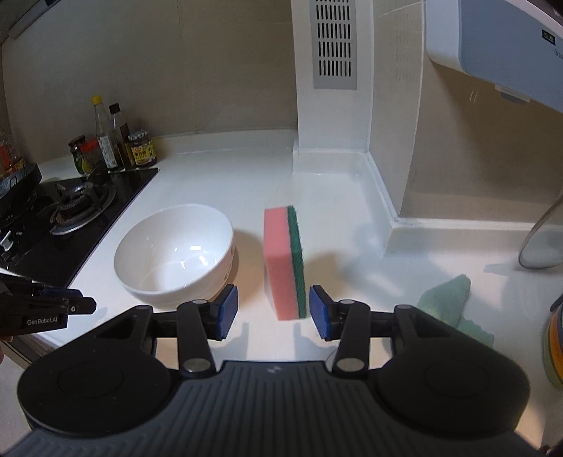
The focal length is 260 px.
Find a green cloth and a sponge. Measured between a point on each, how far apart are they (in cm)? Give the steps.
Green cloth: at (444, 300), depth ≈ 22.2 cm
Sponge: at (282, 243), depth ≈ 23.0 cm
Offset across the image ≈ 18.2 cm
Depth offset = 23.0 - 22.2 = 0.8 cm
Straight-line distance = √(offset across the image² + depth offset²) = √(18.2² + 0.8²) = 18.2 cm
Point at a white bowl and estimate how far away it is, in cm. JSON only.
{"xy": [175, 257], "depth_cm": 36.3}
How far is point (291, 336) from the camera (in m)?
0.271
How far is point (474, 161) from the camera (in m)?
0.249
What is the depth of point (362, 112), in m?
0.450
